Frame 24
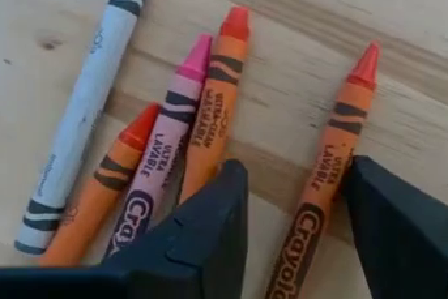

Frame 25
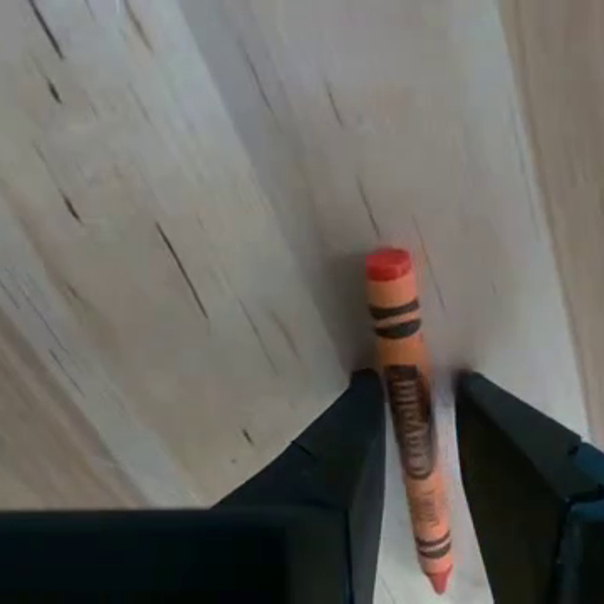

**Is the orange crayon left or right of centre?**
Right

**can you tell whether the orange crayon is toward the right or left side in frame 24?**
Left

